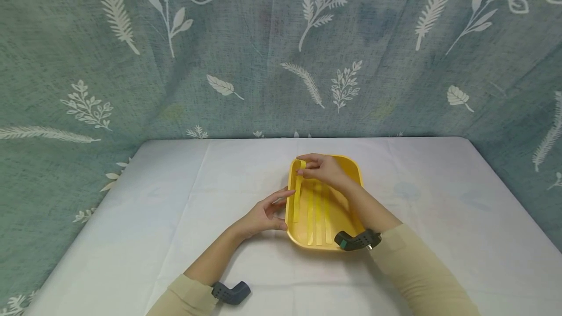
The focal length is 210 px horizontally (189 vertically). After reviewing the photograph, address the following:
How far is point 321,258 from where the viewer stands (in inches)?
16.64

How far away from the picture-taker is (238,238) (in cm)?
40.8

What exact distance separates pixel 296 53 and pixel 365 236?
434 millimetres

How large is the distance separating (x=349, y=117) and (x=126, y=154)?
0.658 metres

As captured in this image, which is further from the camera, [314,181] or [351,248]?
[314,181]

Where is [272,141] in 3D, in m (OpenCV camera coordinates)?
(-0.060, -0.056, 0.676)

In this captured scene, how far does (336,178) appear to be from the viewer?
1.391 ft

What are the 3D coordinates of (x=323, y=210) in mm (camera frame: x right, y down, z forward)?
(74, 136, 487)

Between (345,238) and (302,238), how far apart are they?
117 millimetres

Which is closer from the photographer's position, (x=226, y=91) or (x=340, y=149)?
(x=226, y=91)

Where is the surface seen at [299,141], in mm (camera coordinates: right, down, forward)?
(24, -55, 676)

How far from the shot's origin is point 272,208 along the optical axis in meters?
0.468

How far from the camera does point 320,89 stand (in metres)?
0.567

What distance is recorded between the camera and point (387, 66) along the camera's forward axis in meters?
0.508

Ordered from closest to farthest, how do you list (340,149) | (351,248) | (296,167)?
1. (351,248)
2. (296,167)
3. (340,149)

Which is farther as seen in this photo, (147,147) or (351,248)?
(147,147)

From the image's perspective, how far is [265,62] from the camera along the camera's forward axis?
19.24 inches

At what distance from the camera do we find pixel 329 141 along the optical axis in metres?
0.678

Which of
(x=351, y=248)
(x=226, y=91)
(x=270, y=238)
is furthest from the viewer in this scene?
(x=226, y=91)

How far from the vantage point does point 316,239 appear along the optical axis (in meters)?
0.443

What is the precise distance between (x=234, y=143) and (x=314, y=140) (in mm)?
255

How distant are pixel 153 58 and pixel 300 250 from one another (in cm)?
54.1

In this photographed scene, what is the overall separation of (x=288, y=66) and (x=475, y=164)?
0.574 metres
